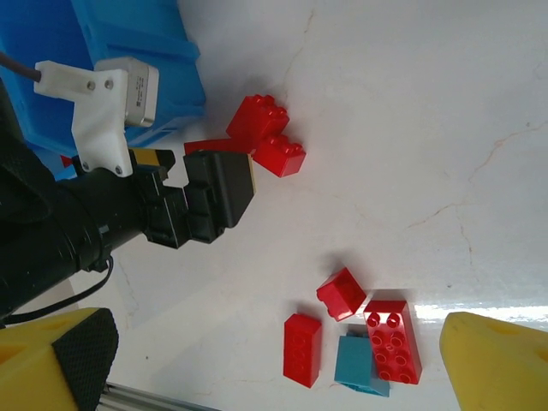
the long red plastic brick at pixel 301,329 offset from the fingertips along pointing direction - 0.162 m
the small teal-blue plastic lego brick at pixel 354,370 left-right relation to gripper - right
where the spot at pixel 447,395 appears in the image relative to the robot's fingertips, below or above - below
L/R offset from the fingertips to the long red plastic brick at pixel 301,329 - right: 0.025 m
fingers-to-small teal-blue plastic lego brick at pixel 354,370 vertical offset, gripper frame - down: 0.178 m
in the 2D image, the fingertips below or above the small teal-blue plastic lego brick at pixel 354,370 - above
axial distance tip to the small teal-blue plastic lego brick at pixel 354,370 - 0.121 m
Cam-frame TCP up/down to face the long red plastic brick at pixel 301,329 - down
